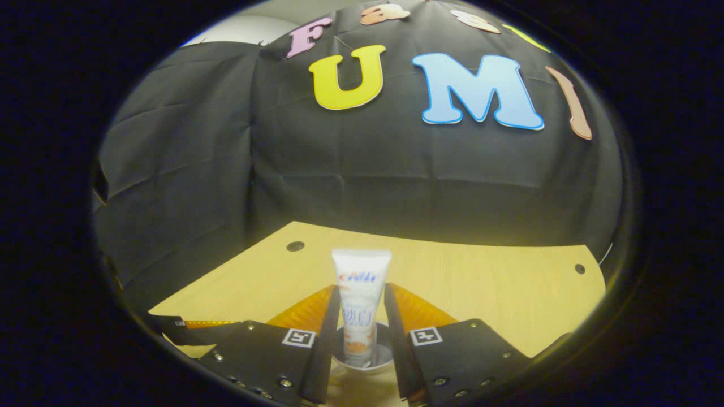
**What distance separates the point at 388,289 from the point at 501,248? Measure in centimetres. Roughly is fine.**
About 40 cm.

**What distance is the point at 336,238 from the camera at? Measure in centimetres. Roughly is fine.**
About 48 cm.

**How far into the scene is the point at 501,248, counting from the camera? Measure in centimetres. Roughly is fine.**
About 35 cm.

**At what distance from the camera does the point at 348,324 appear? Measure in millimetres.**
About 125 mm.

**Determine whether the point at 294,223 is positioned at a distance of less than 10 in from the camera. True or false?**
False.

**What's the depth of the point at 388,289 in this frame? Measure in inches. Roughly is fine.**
About 5 in.

